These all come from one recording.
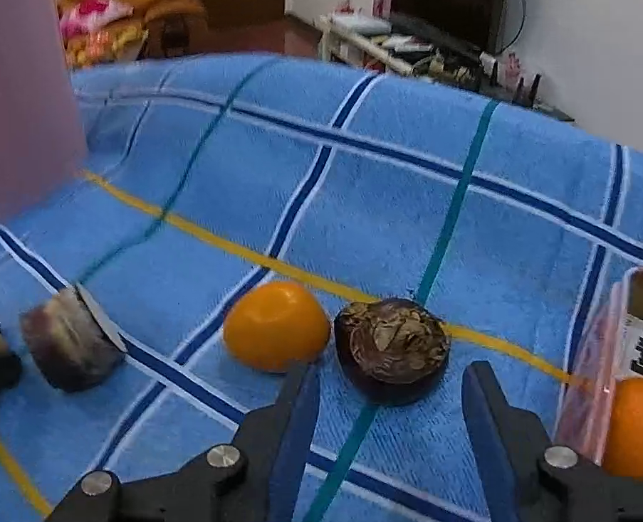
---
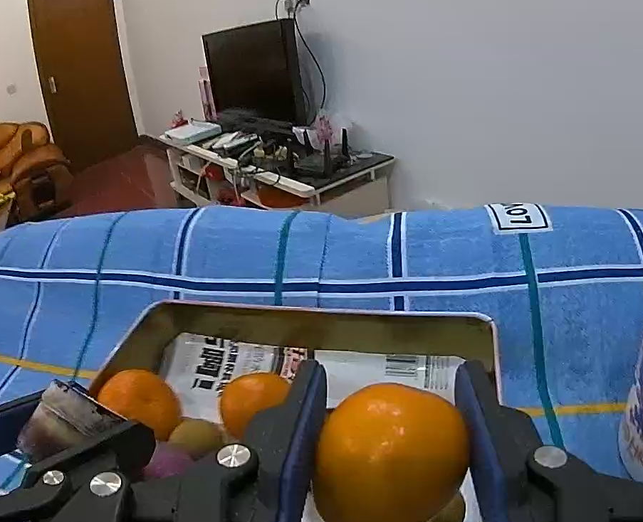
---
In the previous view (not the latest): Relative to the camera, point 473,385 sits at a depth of 10.4 cm.
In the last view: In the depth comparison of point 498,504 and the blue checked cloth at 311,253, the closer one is point 498,504.
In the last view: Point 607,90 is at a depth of 84.6 cm.
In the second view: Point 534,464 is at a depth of 7.0 cm.
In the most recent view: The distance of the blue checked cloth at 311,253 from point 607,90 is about 99.1 cm.
